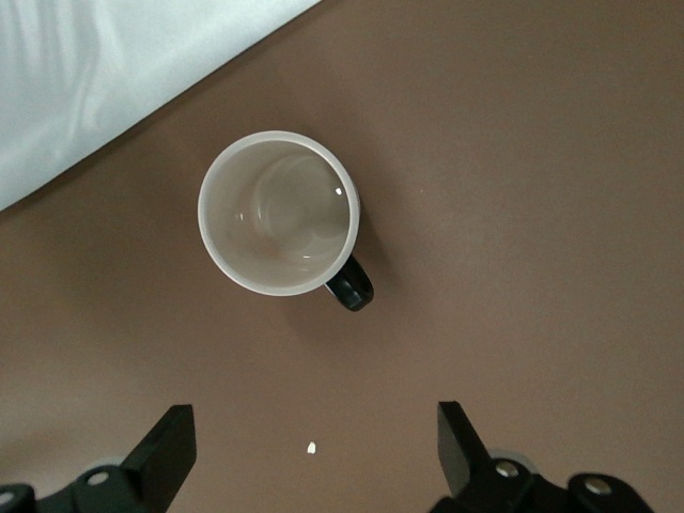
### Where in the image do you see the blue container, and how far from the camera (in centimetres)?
can't see any blue container

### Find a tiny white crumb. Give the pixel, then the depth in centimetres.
[311, 447], 35 cm

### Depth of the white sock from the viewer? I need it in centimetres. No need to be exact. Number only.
can't see any white sock

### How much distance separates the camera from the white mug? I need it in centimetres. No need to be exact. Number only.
33

